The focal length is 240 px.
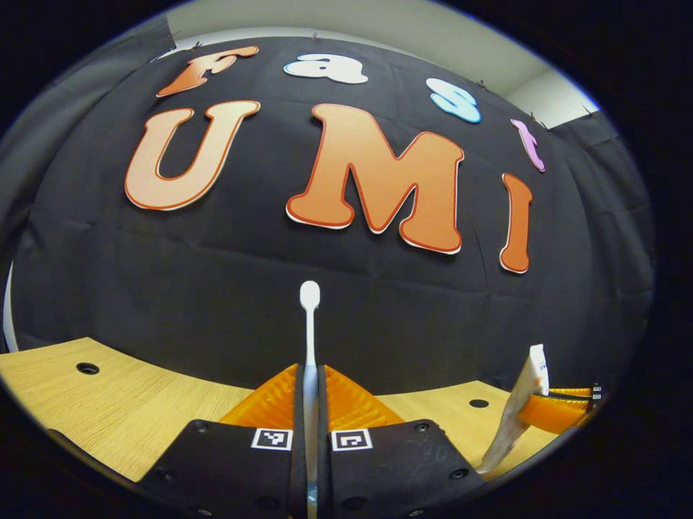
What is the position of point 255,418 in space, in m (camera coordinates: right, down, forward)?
(-0.032, 0.070, 0.063)

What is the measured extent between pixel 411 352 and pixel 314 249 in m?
0.34

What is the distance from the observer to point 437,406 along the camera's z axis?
16.33 inches

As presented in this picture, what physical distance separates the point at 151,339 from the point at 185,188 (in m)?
0.37

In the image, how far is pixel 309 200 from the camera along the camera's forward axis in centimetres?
42.2

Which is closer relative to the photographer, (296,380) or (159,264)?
(296,380)

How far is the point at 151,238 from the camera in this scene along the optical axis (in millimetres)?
336

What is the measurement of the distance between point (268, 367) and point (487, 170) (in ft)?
2.76

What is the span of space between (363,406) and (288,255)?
36.1cm

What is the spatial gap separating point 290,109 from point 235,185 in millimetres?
254

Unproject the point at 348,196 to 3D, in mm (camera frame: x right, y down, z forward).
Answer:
(6, -141, 441)

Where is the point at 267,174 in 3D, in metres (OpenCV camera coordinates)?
(-0.148, -0.191, 0.404)

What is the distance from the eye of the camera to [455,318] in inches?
20.61

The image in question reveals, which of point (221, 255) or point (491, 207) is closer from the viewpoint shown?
point (221, 255)

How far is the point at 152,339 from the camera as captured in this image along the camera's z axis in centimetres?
32.5

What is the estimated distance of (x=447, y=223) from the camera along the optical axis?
502 millimetres

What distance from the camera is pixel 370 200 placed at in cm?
45.3

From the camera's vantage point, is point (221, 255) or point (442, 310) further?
point (442, 310)

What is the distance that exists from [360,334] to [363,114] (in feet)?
1.88

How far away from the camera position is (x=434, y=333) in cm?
50.1

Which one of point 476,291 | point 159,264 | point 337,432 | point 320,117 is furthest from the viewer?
point 476,291

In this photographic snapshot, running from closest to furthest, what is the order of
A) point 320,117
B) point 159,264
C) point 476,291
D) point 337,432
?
1. point 337,432
2. point 159,264
3. point 320,117
4. point 476,291

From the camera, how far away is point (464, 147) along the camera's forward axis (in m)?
0.56
